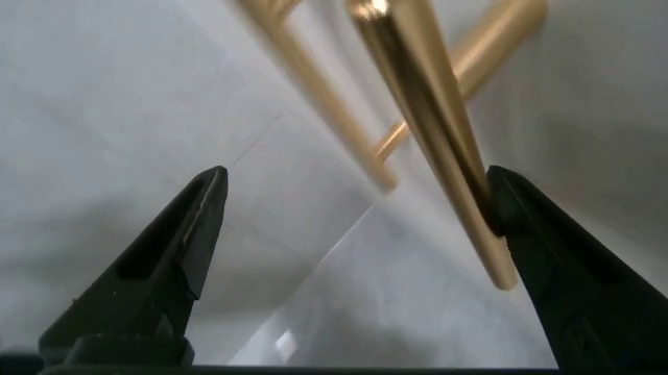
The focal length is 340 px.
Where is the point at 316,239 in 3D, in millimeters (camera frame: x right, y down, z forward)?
(-39, 131, 848)

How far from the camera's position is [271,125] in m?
0.636

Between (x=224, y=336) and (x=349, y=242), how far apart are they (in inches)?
15.56

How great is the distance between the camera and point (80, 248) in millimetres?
556

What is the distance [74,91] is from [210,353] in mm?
681

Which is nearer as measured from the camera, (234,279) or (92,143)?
(92,143)

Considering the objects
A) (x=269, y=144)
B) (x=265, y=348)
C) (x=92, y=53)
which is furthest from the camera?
(x=265, y=348)

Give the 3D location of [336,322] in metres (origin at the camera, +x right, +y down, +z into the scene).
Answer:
(0.010, 0.333, 0.828)

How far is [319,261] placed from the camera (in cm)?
91.0

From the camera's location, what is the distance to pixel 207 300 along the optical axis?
75.4 centimetres

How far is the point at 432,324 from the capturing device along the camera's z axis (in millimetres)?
689

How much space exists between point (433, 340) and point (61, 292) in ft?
2.246

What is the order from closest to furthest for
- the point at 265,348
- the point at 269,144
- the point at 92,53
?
the point at 92,53
the point at 269,144
the point at 265,348

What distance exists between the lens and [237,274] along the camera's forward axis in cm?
76.8

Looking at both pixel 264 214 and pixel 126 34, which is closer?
pixel 126 34

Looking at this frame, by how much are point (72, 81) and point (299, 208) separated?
0.460 m

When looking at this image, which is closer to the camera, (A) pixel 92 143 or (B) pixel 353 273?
(A) pixel 92 143

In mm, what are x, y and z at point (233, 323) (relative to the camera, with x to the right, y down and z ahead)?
(-248, 344, 846)

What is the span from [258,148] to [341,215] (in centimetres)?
30.0

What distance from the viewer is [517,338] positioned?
59.4cm

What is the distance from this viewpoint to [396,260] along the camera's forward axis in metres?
0.786

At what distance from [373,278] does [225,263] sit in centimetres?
34.0

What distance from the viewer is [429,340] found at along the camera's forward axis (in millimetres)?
682
